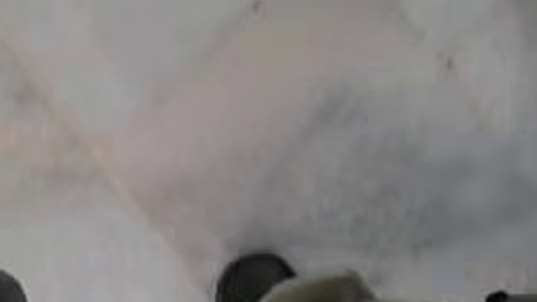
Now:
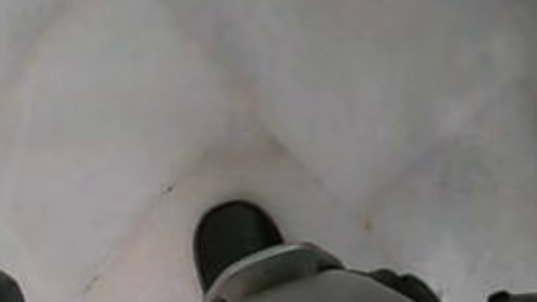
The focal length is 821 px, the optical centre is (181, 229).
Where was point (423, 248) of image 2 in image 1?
[501, 93]
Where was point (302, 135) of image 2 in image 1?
out of view
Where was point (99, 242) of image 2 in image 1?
[179, 52]
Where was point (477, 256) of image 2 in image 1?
out of view
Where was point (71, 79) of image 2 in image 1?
out of view
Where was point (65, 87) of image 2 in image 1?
out of view
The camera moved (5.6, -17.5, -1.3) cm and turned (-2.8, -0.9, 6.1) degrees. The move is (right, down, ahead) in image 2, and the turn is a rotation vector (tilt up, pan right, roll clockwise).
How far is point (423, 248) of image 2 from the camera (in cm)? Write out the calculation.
Match in image 1: (501, 93)
Lens distortion: small
With the camera's turn undone = (501, 93) rotated by (2.8, 0.9, -6.1) degrees = (501, 16)
Disparity in y = 16 - 248 = -232 px
Pixels from centre = 16 - 229 = -213 px
Depth = (focal length · move down - pixels from centre · move ahead) / disparity = (821 · (-17.5) - (-213) · (-1.3)) / (-232) = (-14367.5 - 276.9) / (-232) = -14644.4 / (-232) = 63.1 cm
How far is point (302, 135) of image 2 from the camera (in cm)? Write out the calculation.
Match in image 1: out of view, so can't triangulate
Depth by eye ≈ 62.1 cm
